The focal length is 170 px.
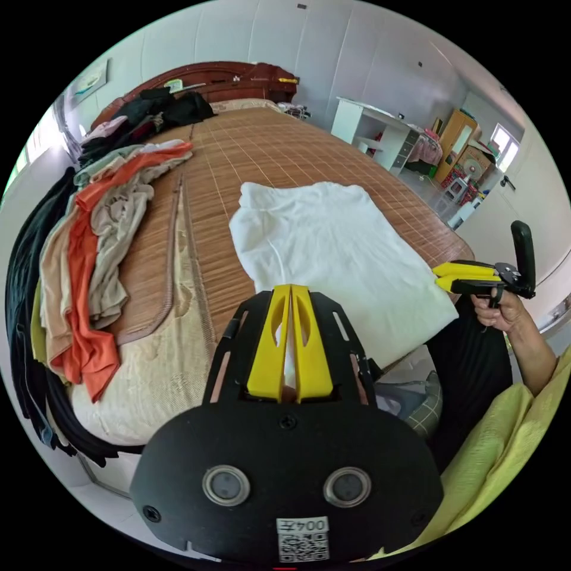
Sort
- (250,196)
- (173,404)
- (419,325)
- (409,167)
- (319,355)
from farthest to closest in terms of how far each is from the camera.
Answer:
(409,167), (250,196), (419,325), (173,404), (319,355)

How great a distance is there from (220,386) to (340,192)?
18.78 inches

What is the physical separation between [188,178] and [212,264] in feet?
1.27

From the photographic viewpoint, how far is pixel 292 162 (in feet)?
1.69

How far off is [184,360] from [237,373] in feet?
0.59

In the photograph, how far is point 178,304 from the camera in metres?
0.24

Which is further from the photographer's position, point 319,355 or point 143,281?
point 143,281

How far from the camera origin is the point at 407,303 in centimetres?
23.7

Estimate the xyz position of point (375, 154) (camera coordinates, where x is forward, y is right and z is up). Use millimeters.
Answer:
(2240, 1633, 2531)

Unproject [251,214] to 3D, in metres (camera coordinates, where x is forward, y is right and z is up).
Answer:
(0.284, -0.065, 0.139)

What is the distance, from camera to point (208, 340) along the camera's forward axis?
21.3 cm

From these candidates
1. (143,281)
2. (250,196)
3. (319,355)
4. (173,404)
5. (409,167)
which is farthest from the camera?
(409,167)

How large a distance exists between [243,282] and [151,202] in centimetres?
42.5

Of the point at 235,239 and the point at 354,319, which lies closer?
the point at 354,319

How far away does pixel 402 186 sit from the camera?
22.11 inches

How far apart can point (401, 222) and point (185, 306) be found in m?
0.59

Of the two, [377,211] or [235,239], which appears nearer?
[235,239]

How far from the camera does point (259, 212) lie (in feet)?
0.97

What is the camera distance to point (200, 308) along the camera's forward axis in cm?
24.4

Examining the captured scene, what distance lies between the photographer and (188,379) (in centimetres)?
17.3

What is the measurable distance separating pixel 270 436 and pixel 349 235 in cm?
35.2

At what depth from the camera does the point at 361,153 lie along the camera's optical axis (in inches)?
26.73

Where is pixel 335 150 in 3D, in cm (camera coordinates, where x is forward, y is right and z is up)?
(63.7, 23.7, 68.9)
